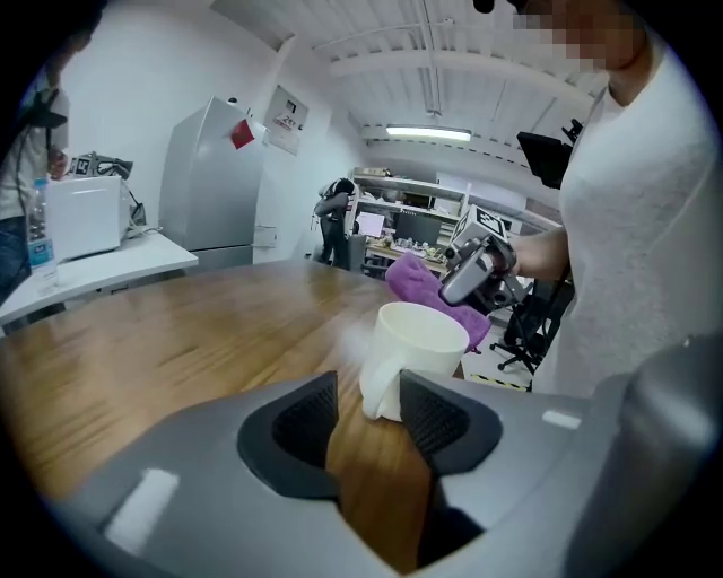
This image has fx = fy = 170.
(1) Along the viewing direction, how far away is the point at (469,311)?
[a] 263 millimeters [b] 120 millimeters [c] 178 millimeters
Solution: c
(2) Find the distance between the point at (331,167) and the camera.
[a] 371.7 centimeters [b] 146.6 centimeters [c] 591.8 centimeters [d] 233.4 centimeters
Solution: d
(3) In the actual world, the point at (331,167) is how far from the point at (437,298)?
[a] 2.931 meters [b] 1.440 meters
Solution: a
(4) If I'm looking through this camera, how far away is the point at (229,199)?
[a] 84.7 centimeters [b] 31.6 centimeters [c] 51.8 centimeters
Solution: a
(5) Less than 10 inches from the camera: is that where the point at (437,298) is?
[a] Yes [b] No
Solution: a
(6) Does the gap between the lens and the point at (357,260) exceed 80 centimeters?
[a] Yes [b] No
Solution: a
